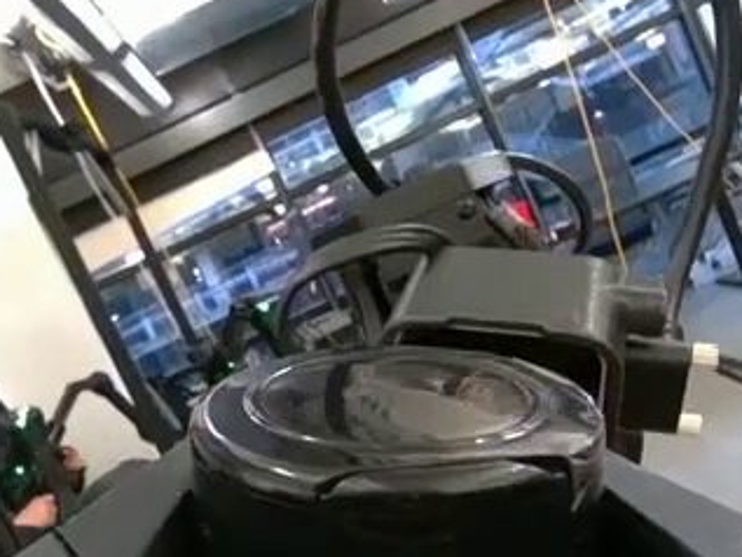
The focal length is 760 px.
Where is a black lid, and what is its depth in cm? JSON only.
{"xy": [401, 462], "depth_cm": 7.7}
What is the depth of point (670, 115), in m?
4.571
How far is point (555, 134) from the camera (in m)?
4.558
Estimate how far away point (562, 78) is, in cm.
453.1
